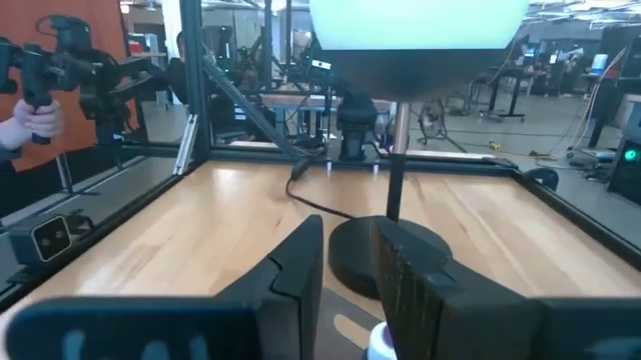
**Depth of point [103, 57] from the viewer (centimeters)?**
76.5

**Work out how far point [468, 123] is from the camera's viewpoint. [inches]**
177.2

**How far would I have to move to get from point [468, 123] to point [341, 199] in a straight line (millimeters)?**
4468

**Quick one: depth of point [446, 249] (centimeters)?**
40.0

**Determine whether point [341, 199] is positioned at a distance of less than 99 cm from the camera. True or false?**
True.

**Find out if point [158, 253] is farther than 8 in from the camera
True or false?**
True.

